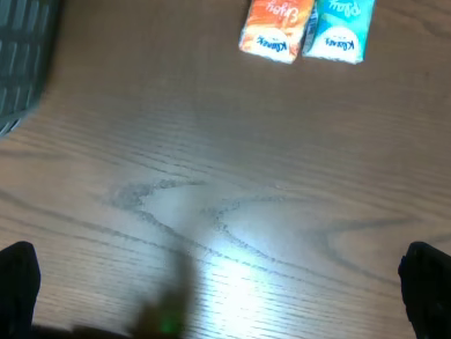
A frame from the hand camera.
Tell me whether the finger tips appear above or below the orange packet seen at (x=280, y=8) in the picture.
below

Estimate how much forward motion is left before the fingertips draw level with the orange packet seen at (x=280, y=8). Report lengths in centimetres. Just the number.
27.9

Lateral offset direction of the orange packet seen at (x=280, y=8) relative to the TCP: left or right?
right

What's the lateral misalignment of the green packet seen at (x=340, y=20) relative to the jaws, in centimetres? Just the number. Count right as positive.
10.9

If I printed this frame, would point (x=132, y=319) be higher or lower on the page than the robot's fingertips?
lower

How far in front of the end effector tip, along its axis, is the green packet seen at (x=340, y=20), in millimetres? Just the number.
267

